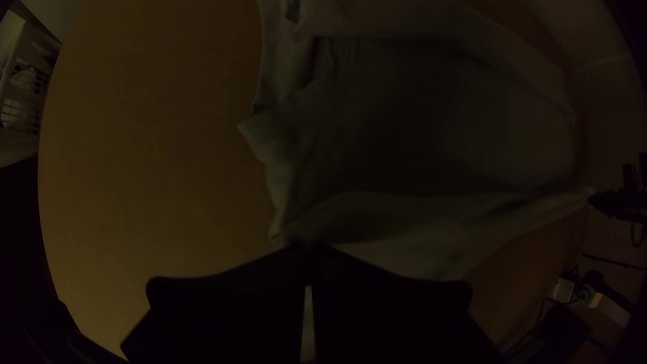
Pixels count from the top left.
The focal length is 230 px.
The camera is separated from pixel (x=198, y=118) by 17cm.
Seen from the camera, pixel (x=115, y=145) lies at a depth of 16cm.
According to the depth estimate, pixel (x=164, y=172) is 16cm from the camera.
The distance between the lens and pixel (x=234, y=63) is 17cm.
